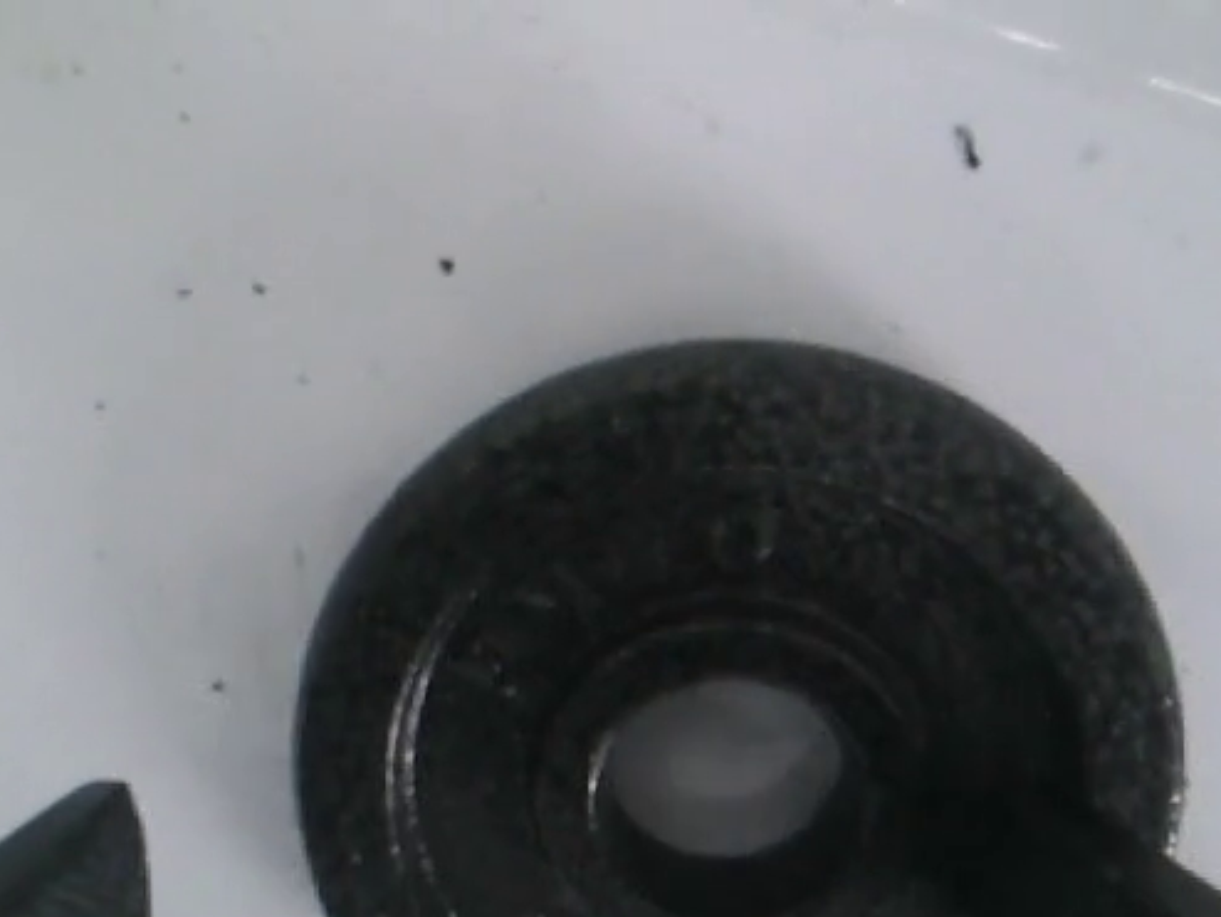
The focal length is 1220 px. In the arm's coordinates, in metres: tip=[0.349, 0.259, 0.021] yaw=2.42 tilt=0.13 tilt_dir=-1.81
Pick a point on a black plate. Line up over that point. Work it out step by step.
Black plate: at (468, 745)
Where the gripper would land: (580, 844)
Offset right in the picture ≈ -0.012 m
Offset up in the picture ≈ 0.011 m
Picture right, in the arm's axes = (cos(yaw), sin(yaw)) = (cos(2.42), sin(2.42)) = (-0.751, 0.661)
Picture up, in the arm's axes = (-sin(yaw), cos(yaw)) = (-0.661, -0.751)
Move = offset right × picture right + offset up × picture up = -0.012 × (-0.751, 0.661) + 0.011 × (-0.661, -0.751) = (0.002, -0.016) m
Target = tip + move = (0.349, 0.259) + (0.002, -0.016) = (0.351, 0.243) m
Distance to move = √(0.002² + (-0.016)²) = 0.016 m
Already lined up (within 0.02 m)? 0.016 < 0.02, so yes
